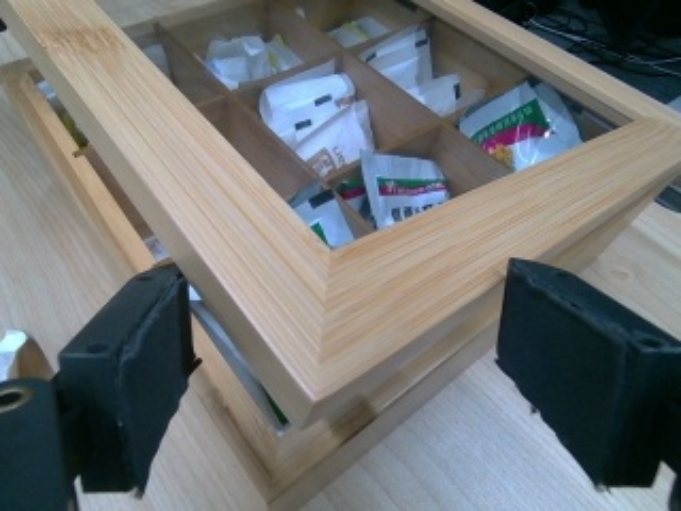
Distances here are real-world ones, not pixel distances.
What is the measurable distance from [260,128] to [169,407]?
0.471 feet

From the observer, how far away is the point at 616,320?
0.245ft

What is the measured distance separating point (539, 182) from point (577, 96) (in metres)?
0.111

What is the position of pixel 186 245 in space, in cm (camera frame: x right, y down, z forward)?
(-3.1, -0.2, 9.1)

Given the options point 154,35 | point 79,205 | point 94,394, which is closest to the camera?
point 94,394

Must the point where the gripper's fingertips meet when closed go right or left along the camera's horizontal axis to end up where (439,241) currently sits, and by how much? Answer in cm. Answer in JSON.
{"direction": "right", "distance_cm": 2.3}

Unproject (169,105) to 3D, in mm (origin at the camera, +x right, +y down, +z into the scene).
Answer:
(-48, -42, 126)

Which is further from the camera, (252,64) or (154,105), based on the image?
(252,64)

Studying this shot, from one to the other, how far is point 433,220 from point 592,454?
61 millimetres

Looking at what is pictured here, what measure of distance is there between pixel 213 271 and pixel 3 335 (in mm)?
184

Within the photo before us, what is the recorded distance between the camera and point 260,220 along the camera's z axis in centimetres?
9.7

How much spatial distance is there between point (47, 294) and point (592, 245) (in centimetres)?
26.6

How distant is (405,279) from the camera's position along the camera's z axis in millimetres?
97

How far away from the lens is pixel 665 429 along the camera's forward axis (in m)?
0.070

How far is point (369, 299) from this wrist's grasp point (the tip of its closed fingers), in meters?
0.022

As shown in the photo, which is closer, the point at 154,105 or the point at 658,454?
the point at 658,454

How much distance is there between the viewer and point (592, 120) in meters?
0.233

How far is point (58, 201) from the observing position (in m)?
0.255

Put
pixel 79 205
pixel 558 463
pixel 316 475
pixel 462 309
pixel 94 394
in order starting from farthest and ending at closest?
pixel 558 463, pixel 79 205, pixel 316 475, pixel 462 309, pixel 94 394

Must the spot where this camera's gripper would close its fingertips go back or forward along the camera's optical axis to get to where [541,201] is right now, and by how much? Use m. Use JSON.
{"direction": "forward", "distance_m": 0.032}

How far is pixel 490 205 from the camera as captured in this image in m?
0.133

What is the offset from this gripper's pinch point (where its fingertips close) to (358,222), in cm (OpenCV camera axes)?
(0.6, -1.9, 5.8)

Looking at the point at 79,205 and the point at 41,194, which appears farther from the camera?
the point at 41,194

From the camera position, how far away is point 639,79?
1.638 meters

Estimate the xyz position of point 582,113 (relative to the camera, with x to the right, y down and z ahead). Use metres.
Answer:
(0.118, -0.070, 0.236)

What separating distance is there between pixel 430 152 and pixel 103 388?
187 millimetres

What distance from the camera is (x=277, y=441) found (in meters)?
0.121
